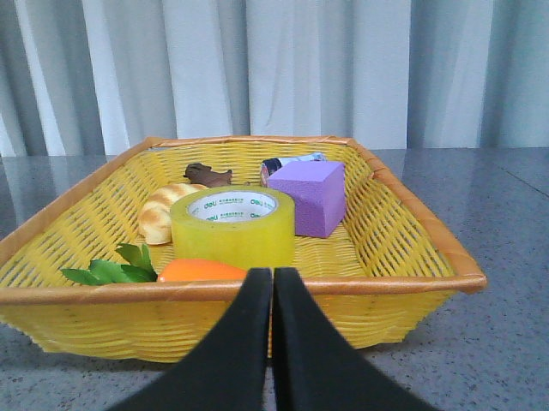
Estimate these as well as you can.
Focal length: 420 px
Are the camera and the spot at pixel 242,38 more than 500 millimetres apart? yes
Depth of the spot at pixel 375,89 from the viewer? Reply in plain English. The estimated depth of the spot at pixel 375,89 from the camera is 710 millimetres.
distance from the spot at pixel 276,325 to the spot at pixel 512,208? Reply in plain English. The real-world distance between the spot at pixel 276,325 and the spot at pixel 512,208 is approximately 486 millimetres.
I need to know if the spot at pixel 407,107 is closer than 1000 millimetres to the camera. yes
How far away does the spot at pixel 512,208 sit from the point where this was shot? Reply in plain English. From where the picture was taken, the spot at pixel 512,208 is about 493 millimetres away.
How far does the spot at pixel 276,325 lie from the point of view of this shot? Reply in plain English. The camera depth at the spot at pixel 276,325 is 94 millimetres.
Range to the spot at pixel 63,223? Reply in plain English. The camera is separated from the spot at pixel 63,223 by 323 millimetres.
